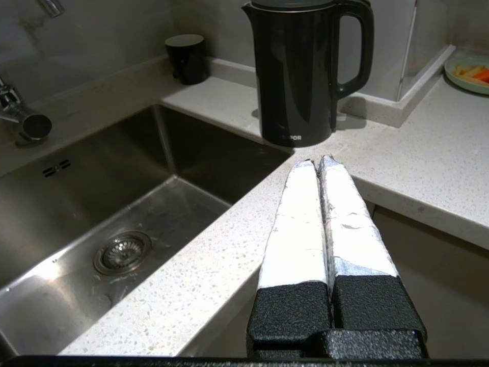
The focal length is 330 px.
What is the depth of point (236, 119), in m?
0.682
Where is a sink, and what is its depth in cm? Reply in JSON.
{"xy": [113, 214], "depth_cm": 70.9}
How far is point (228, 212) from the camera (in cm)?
47.7
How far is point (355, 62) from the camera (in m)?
0.604
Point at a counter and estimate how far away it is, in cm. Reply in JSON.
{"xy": [450, 153], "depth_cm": 57.1}
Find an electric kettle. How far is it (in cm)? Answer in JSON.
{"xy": [296, 71], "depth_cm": 51.0}
